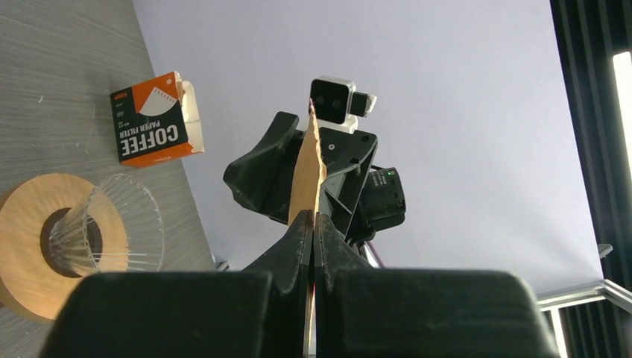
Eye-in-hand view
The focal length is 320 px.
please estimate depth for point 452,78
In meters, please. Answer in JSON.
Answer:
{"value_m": 0.766}
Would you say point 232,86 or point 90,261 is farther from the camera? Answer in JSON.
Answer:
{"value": "point 232,86"}
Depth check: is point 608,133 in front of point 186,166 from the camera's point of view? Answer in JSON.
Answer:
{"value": false}
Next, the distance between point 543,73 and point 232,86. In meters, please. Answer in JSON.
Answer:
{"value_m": 0.745}
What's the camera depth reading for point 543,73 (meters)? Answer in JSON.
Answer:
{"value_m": 0.753}
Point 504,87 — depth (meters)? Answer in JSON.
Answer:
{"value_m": 0.762}
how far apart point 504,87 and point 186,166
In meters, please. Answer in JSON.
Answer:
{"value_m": 0.809}
